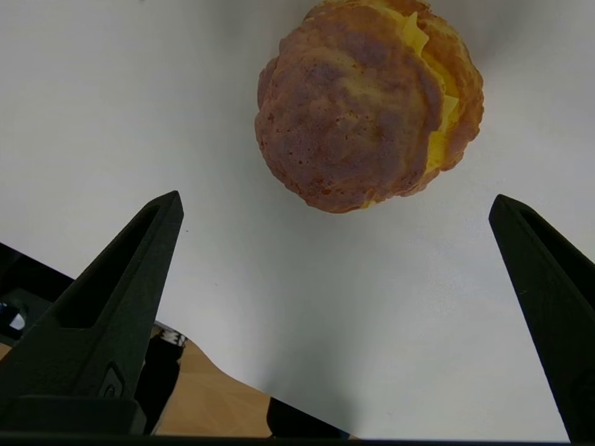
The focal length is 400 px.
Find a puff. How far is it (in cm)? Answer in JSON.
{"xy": [368, 101], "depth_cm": 11.1}
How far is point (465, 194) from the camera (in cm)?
18.6
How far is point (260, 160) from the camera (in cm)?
19.3
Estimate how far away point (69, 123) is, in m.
0.20
